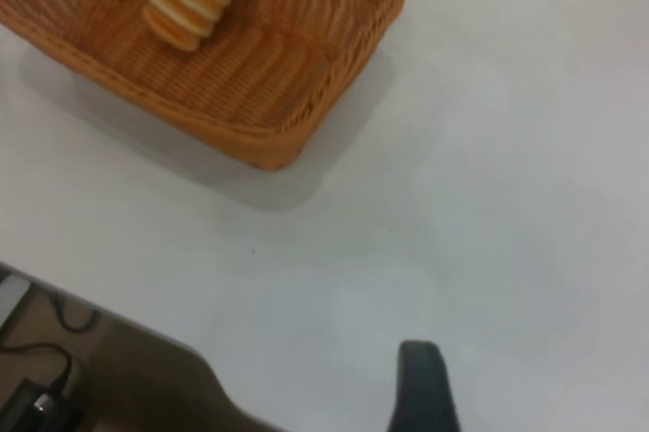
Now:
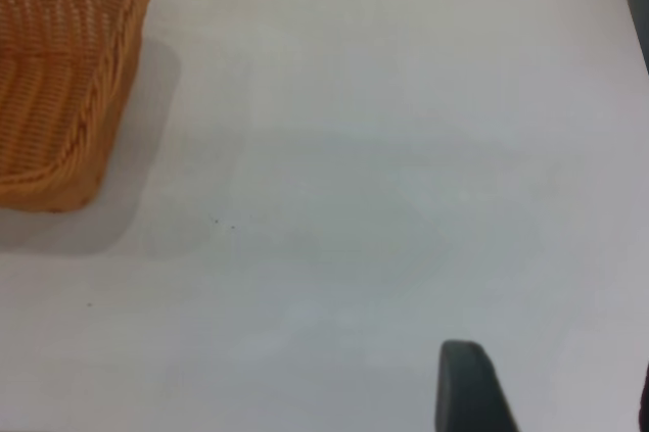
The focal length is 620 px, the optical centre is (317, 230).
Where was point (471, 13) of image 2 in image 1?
out of view
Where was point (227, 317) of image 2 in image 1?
[362, 306]
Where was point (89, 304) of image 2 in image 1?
[254, 252]
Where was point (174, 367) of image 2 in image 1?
[304, 330]
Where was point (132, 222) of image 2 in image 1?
[310, 197]
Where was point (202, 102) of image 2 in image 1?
[403, 116]
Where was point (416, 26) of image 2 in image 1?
[627, 110]
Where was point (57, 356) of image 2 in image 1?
[216, 284]
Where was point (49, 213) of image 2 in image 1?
[247, 166]
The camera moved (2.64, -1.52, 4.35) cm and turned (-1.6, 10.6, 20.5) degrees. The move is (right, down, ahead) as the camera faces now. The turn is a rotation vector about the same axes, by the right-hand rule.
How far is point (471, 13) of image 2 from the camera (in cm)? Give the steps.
In image 1: out of view, so can't triangulate
Estimated depth ≈ 56.7 cm
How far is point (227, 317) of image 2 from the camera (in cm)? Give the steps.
In image 1: (362, 306)
Lens distortion: small
With the camera's turn undone = (362, 306) rotated by (1.6, -10.6, -20.5) degrees = (270, 289)
Shift in x = 270 − 227 = 43 px
Pixels from centre = 270 − 317 = -47 px
Depth = (focal length × move right − pixels from centre × move ahead) ÷ shift = (620 × 2.64 − (-47) × 4.35) ÷ 43 = (1636.8 − (-204.45)) ÷ 43 = 1841.25 ÷ 43 = 42.8 cm
